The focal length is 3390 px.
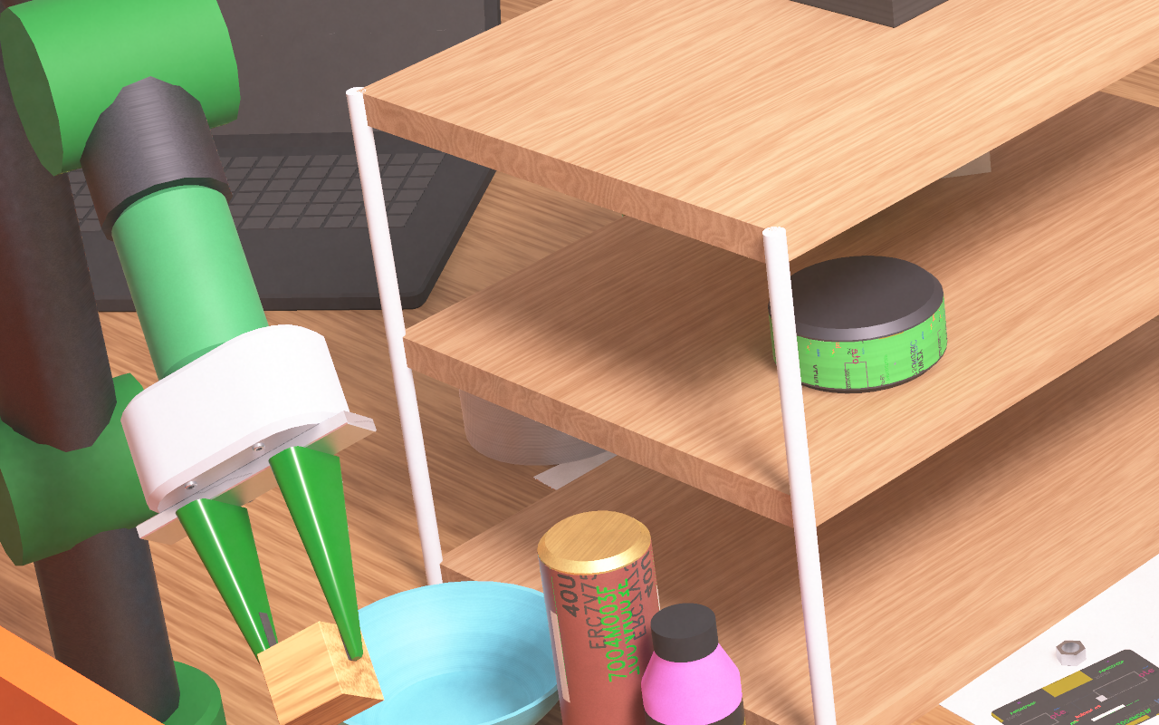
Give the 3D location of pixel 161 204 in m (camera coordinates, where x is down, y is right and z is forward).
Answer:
(-0.063, -0.168, 1.360)

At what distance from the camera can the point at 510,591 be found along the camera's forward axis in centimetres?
172.6

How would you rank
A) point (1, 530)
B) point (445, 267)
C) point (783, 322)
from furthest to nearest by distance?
point (445, 267)
point (1, 530)
point (783, 322)

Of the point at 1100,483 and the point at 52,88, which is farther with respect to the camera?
the point at 1100,483

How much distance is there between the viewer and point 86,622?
5.320ft

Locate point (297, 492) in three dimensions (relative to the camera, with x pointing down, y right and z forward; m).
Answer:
(0.050, -0.109, 1.314)

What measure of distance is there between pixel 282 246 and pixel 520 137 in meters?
0.60

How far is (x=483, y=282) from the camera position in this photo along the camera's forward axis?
2.13 meters

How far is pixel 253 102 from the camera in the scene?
2323 millimetres

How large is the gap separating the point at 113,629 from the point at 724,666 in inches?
11.75

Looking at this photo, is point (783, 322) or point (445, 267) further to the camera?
point (445, 267)

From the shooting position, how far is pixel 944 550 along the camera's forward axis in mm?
1746

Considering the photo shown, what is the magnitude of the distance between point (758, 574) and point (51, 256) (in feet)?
1.38

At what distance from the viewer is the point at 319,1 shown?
230.1 cm

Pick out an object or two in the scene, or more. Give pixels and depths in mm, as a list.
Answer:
- can [866,323]: 1608 mm
- bottle [690,671]: 1545 mm

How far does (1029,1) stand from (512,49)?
0.26 meters

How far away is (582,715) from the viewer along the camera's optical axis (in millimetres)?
1593

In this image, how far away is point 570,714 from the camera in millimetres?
1599
